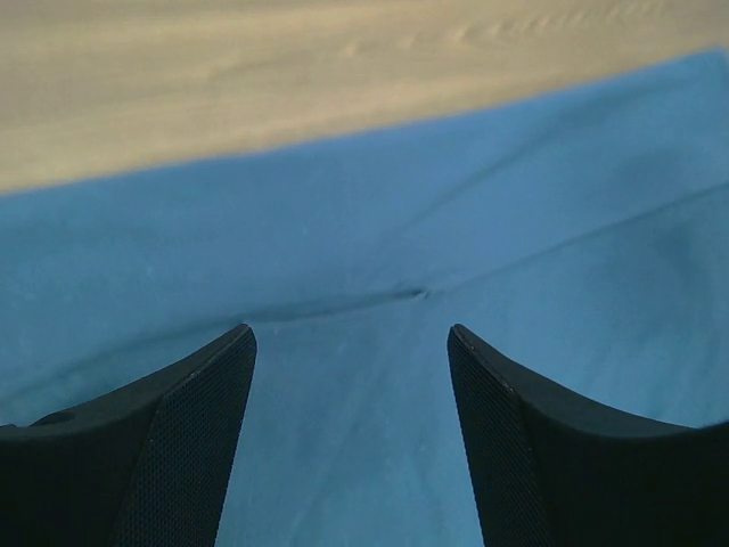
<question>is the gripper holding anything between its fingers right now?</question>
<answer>no, the fingers are open with nothing gripped between them.</answer>
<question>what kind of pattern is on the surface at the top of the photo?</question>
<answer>a wood grain pattern</answer>
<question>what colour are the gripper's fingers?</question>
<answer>the gripper's fingers are black.</answer>
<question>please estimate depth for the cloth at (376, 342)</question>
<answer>27.8 cm.</answer>
